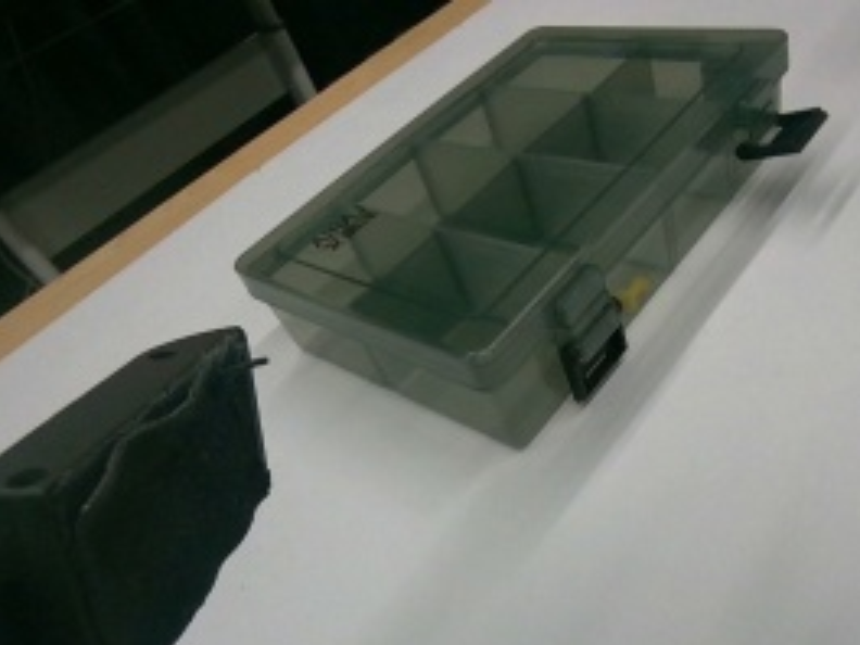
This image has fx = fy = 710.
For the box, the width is 8 inches.
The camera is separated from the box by 10 inches.
